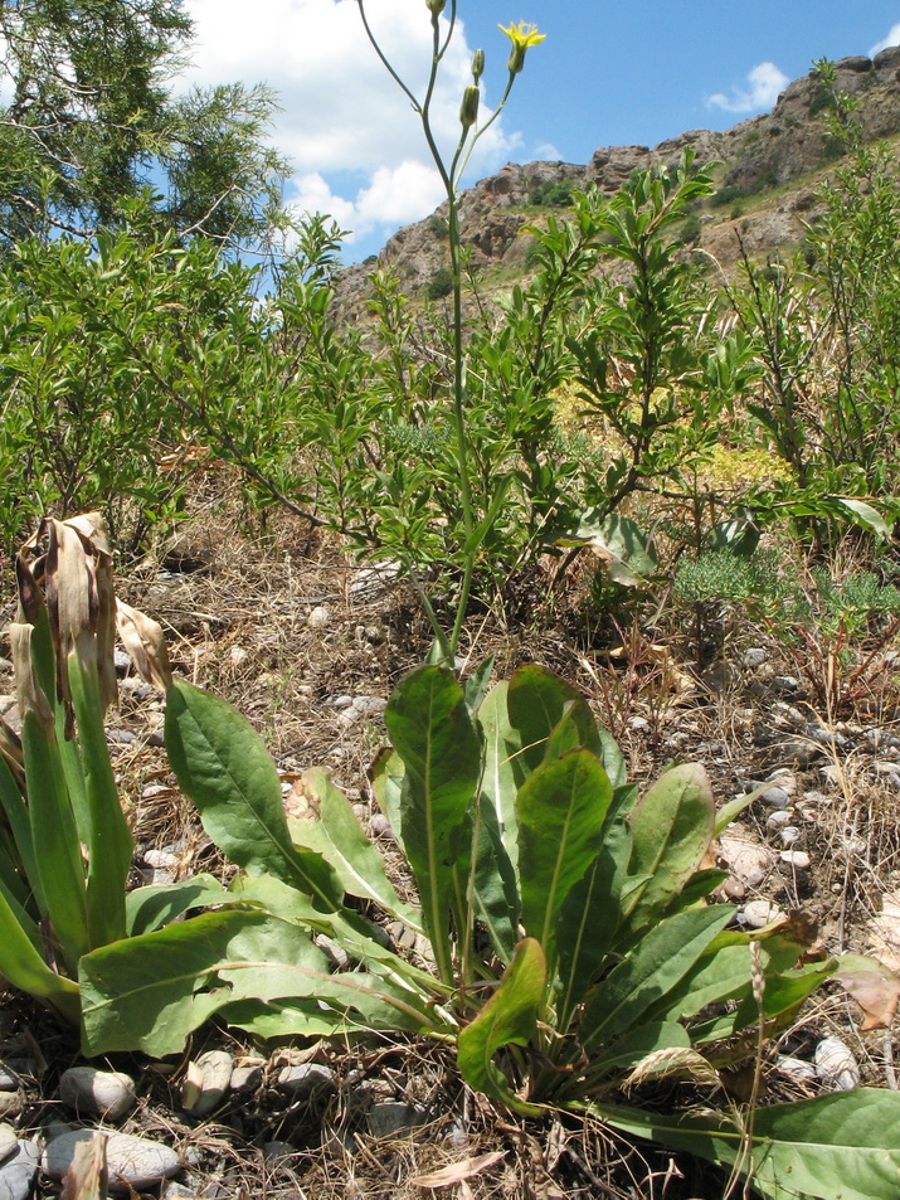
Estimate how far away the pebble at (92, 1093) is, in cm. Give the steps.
Opposite edges: (58, 1086), (135, 1101)
Physical span ≈ 4.0 cm
Span in pixels = √((135 − 58)² + (1101 − 1086)²) = 78 px
Focal length ≈ 1200 px
Depth = focal length × physical span ÷ span in pixels = 1200 × 4.0 ÷ 78 = 61.5 cm
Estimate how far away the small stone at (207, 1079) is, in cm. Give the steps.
Opposite edges: (216, 1050), (198, 1117)
Physical span ≈ 3.7 cm
Span in pixels = √((216 − 198)² + (1117 − 1050)²) = 69 px
Depth = focal length × physical span ÷ span in pixels = 1200 × 3.7 ÷ 69 = 64.3 cm
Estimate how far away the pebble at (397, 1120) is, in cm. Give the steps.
Opposite edges: (367, 1124), (427, 1114)
Physical span ≈ 3.1 cm
Span in pixels = √((427 − 367)² + (1124 − 1114)²) = 61 px
Depth = focal length × physical span ÷ span in pixels = 1200 × 3.1 ÷ 61 = 61.0 cm
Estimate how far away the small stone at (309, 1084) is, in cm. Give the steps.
Opposite edges: (276, 1086), (335, 1076)
Physical span ≈ 3.2 cm
Span in pixels = √((335 − 276)² + (1086 − 1076)²) = 60 px
Depth = focal length × physical span ÷ span in pixels = 1200 × 3.2 ÷ 60 = 64.0 cm
